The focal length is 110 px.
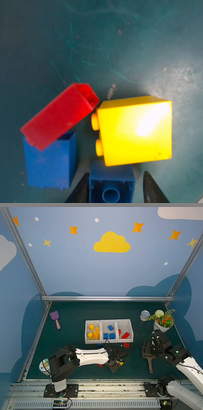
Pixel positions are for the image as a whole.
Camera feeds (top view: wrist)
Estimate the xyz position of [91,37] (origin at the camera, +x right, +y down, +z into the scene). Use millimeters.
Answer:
(-6, -41, 83)

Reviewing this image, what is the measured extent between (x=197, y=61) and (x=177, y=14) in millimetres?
33

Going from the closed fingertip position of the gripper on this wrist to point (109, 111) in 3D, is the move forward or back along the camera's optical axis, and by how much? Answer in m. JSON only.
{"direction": "back", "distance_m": 0.032}

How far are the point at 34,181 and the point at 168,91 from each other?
0.371 feet

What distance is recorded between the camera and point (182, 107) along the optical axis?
0.082 metres

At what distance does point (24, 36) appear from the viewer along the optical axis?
0.292 feet

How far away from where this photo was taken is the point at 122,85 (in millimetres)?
85

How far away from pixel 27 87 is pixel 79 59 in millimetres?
44

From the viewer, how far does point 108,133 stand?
6.0 cm

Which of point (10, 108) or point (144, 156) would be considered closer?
point (144, 156)

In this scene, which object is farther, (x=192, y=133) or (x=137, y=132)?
(x=192, y=133)

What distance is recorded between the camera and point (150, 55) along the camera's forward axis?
0.080 metres

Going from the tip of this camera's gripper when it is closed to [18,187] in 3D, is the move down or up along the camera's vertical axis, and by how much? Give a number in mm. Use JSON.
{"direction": "down", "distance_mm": 18}

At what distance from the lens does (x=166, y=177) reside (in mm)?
93

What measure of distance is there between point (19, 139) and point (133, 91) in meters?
0.101

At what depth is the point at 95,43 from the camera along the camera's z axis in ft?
0.274

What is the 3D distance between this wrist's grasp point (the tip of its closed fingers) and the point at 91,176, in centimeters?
2.5

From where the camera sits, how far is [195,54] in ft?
0.247

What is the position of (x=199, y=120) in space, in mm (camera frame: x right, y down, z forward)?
(80, 14, 82)

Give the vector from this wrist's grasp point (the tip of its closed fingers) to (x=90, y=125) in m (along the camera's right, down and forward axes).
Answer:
(-0.021, -0.039, 0.003)

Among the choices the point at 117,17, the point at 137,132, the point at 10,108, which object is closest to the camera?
the point at 137,132

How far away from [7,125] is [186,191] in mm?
167

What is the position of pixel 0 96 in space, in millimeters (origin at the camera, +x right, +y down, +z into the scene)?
(-75, -3, 99)

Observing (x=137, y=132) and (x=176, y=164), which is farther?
(x=176, y=164)

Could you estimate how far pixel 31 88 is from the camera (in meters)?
0.095

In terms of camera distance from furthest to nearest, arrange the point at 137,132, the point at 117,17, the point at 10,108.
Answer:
the point at 10,108 → the point at 117,17 → the point at 137,132

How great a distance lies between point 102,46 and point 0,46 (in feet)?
0.233
